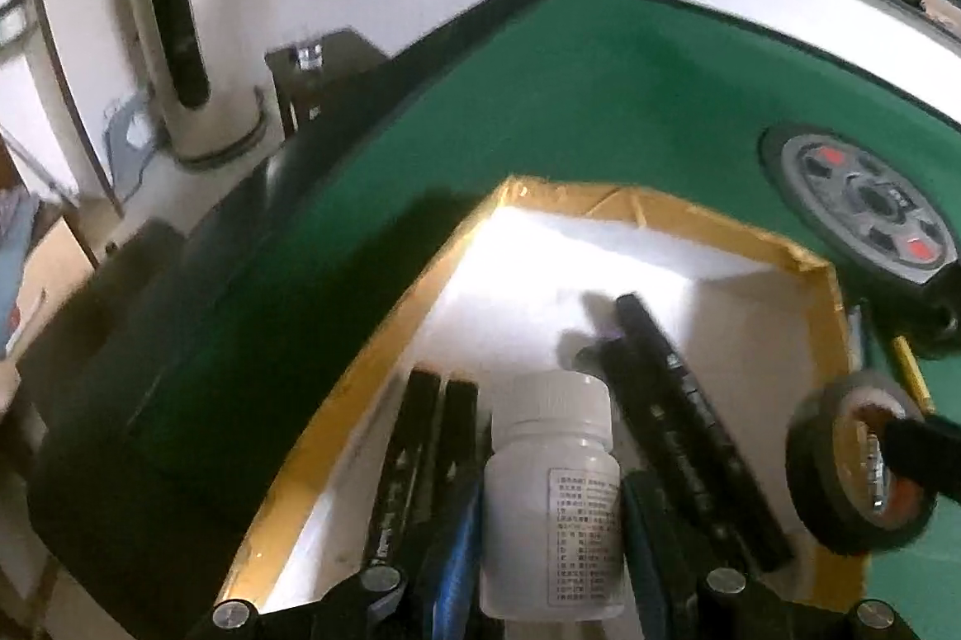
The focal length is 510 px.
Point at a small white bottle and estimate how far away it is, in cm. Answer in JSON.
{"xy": [554, 565], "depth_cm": 10.0}
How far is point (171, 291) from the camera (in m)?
0.233
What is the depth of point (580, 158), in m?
0.338
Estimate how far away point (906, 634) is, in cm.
5.7
